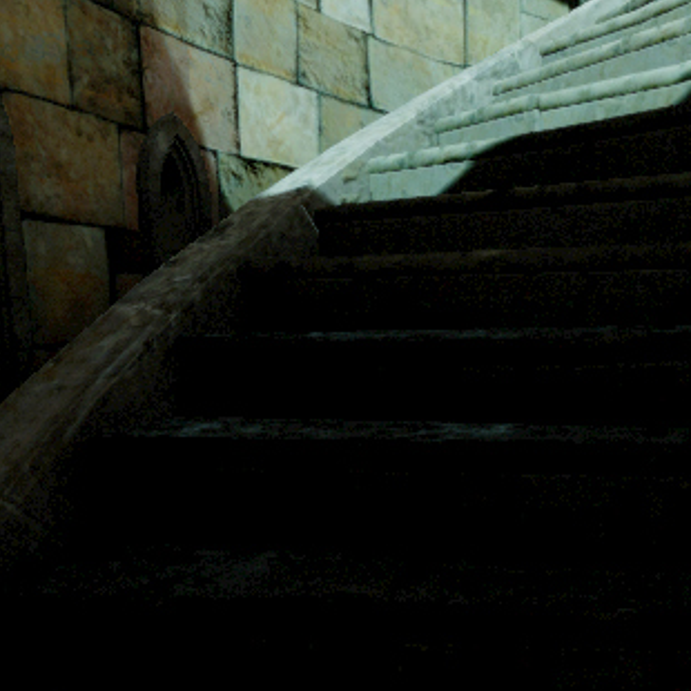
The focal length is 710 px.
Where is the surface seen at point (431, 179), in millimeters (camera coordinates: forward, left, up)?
(3288, -418, 731)

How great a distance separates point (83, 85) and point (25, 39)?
0.25 metres

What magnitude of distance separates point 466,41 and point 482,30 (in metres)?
0.15

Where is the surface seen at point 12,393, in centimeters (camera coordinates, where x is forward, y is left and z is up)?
(231, 96, -16)

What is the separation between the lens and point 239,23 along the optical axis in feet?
11.6

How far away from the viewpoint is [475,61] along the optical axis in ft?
15.1

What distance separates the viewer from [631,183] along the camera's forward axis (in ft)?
7.76

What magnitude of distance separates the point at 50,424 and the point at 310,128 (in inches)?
90.3

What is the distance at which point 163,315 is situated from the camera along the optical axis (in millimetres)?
2544

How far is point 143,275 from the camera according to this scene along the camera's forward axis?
309cm

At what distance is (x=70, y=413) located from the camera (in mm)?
2159

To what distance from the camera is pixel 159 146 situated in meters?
3.13

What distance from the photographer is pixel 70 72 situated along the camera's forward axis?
2.85 meters

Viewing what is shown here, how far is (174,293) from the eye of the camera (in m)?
2.66

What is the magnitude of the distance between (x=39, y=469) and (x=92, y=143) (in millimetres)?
1399

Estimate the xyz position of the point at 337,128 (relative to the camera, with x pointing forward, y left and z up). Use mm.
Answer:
(4025, -5, 1138)

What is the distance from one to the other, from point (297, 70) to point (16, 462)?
2537 mm
